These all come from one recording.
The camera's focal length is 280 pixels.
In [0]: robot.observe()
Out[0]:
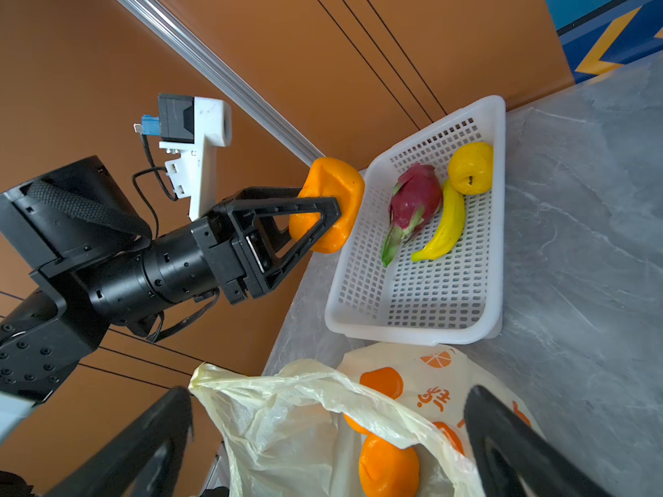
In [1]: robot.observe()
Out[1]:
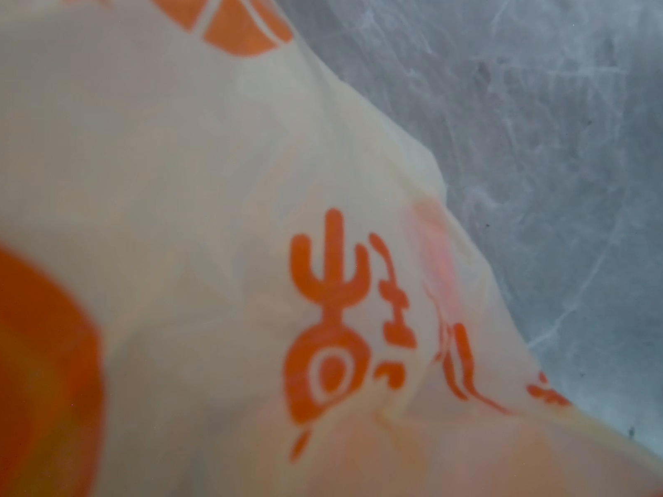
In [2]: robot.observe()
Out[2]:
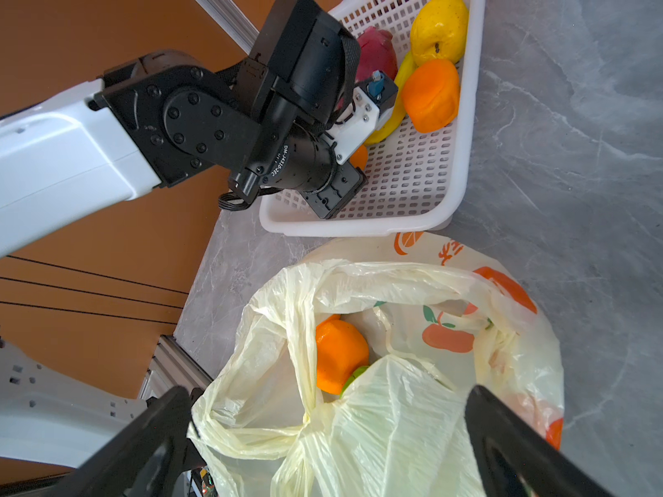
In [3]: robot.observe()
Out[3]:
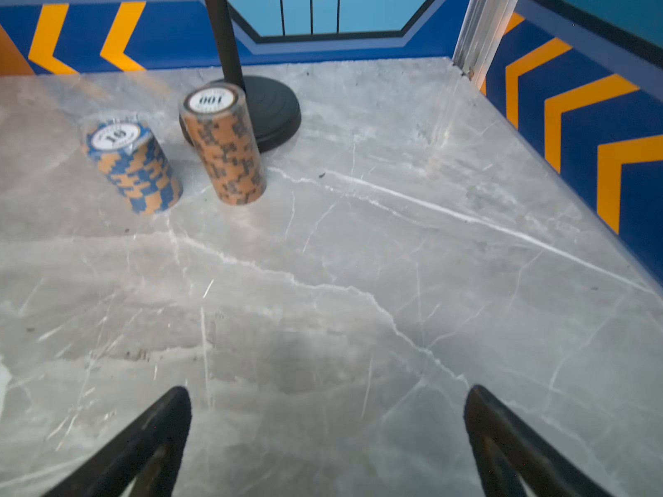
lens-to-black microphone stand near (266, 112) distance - 250 mm
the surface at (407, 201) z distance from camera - 218 mm
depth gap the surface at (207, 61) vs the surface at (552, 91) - 59 mm
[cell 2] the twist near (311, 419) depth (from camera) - 202 mm
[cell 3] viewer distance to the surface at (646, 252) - 245 mm
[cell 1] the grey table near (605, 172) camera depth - 112 mm
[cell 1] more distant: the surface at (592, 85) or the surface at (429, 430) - the surface at (592, 85)
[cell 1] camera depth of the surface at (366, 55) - 99 mm
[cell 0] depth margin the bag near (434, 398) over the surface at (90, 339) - 46 mm
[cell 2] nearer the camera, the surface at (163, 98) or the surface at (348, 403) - the surface at (163, 98)
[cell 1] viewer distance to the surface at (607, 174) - 112 mm
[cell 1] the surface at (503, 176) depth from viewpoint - 109 mm
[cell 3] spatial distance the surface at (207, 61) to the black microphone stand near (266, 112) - 201 mm
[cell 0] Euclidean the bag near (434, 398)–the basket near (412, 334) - 75 mm
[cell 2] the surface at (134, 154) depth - 161 mm
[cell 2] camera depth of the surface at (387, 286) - 186 mm
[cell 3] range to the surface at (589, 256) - 193 mm
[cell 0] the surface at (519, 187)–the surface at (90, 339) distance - 535 mm
